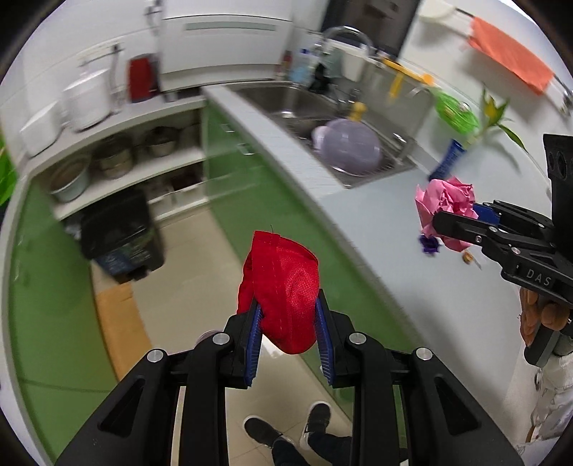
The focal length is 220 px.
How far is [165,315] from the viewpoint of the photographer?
975 millimetres

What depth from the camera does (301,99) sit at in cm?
91.3

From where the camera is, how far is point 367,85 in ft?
2.299

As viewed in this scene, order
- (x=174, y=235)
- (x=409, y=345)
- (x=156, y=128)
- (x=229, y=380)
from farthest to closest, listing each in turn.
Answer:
(x=174, y=235), (x=156, y=128), (x=409, y=345), (x=229, y=380)

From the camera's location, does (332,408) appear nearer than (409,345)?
No

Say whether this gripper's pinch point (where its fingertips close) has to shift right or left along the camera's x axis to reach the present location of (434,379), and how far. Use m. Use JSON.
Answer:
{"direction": "right", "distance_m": 0.049}

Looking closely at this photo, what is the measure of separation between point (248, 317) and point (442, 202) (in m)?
0.159

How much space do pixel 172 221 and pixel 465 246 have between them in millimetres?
1466

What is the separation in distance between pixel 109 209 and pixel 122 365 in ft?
2.626

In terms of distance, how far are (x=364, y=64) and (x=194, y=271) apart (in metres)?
1.273

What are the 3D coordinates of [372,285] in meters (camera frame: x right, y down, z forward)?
(0.153, 0.078, 0.378)

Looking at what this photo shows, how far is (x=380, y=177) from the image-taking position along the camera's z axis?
21.13 inches

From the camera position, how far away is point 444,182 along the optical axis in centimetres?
13.9

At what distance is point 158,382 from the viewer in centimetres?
5.1

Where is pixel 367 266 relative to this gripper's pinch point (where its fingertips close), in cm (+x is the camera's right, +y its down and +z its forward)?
(14.0, 0.6, 24.1)

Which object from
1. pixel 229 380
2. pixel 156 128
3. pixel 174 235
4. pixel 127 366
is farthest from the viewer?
pixel 174 235

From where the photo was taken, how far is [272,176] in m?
0.551

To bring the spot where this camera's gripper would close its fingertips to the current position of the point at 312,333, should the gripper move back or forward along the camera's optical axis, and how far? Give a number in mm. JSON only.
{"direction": "back", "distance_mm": 18}

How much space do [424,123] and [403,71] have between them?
250mm

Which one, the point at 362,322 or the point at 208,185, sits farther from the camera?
the point at 208,185

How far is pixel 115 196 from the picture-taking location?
873 millimetres

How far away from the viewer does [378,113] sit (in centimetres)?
72.9

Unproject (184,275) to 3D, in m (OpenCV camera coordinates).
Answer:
(-0.582, 0.182, 1.127)

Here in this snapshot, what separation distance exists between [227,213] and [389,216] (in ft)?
2.693

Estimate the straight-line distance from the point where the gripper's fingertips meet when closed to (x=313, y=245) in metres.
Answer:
0.386

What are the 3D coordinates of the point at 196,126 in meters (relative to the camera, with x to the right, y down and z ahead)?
(-0.553, -0.692, 1.096)
